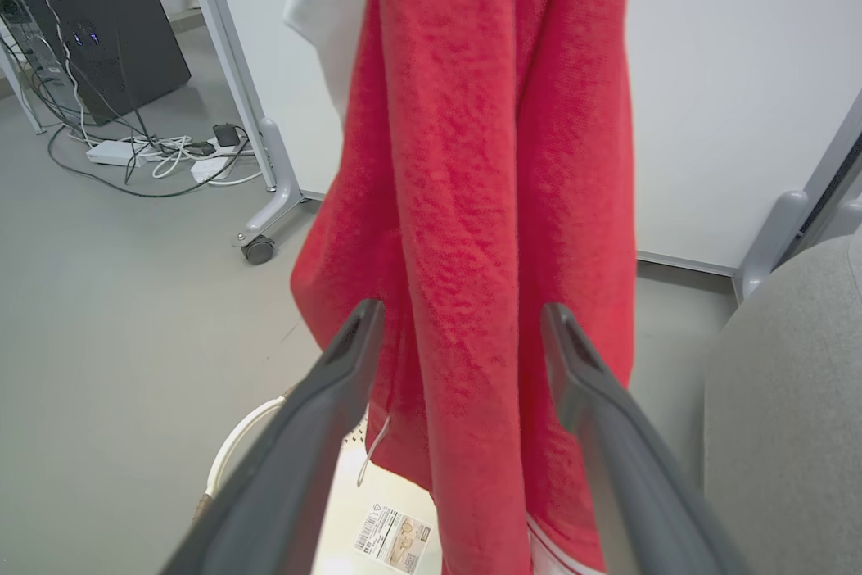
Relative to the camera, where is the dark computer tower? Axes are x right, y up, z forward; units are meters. (-1.310, 0.990, 1.420)
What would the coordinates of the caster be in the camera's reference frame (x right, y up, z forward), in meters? (-0.436, 0.090, 0.851)
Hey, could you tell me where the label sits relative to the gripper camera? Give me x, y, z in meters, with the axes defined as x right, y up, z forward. (-0.085, -0.294, 0.484)
